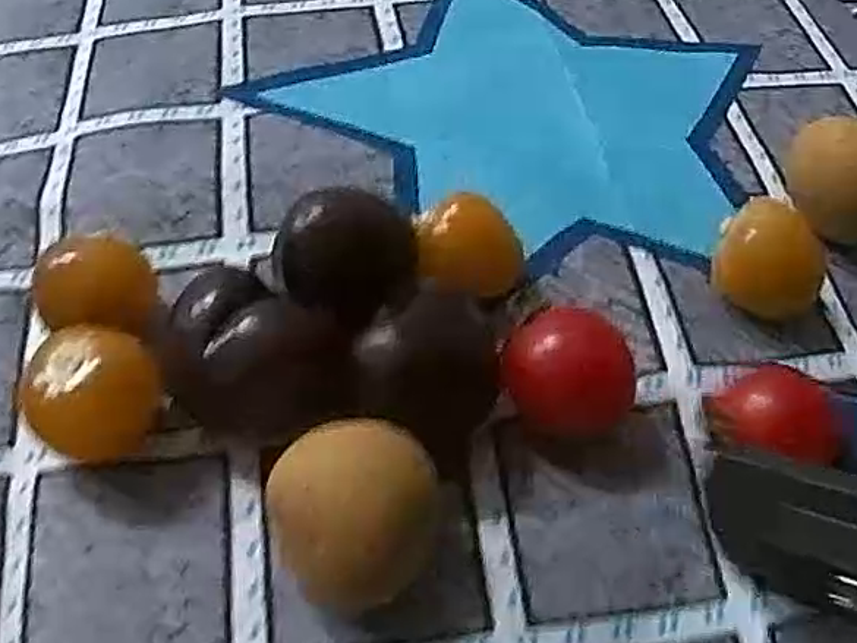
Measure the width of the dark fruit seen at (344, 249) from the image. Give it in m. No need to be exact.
0.02 metres
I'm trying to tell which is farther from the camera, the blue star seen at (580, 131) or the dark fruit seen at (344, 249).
The blue star
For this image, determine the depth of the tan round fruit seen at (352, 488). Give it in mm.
122 millimetres
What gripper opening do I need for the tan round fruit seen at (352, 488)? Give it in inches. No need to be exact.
1 inch
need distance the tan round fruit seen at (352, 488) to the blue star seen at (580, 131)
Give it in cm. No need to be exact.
11 centimetres
